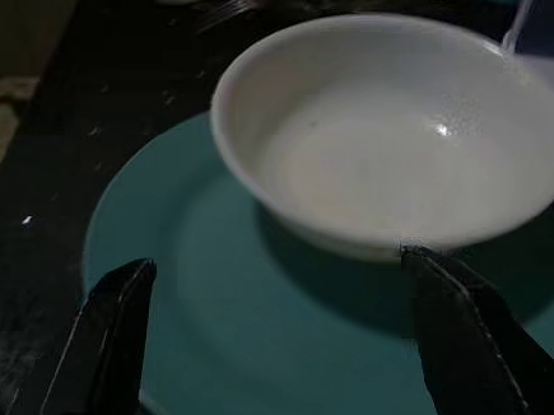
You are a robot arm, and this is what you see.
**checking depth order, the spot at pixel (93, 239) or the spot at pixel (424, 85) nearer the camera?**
spot at pixel (93, 239)

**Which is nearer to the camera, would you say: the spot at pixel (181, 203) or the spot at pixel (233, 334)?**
spot at pixel (233, 334)

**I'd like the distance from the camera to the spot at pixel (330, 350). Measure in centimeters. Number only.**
19.8

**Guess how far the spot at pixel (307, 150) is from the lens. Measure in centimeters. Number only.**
26.0

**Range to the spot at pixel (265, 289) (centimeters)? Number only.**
21.6

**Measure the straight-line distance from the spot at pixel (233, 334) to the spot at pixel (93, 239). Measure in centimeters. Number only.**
7.5

